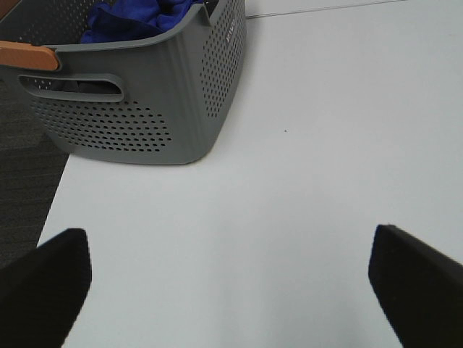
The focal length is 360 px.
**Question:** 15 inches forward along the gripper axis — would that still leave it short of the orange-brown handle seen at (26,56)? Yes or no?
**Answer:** no

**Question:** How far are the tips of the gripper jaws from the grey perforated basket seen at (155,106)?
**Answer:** about 11.4 inches

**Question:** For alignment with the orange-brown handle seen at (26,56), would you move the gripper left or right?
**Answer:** left

